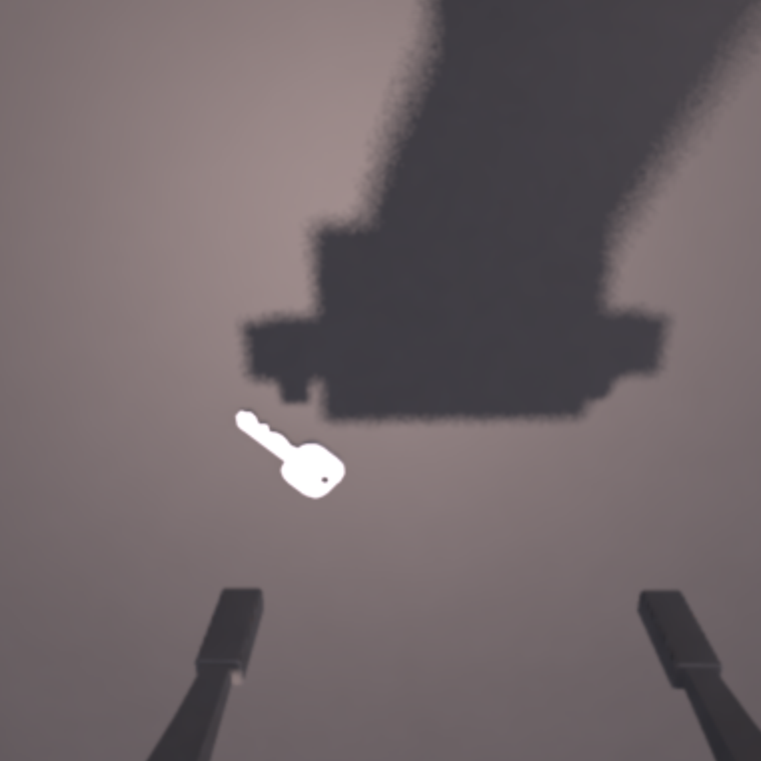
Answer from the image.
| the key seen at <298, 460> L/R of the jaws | Left. |
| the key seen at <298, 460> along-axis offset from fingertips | 9 cm. |
